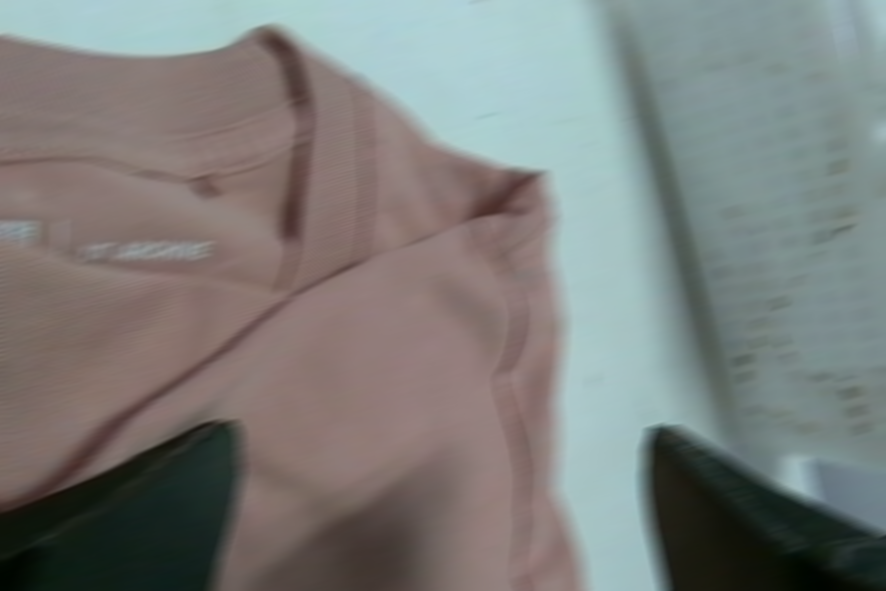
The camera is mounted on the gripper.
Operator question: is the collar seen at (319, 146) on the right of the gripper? nope
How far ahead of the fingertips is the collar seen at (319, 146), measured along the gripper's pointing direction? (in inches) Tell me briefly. Approx. 2.7 inches.
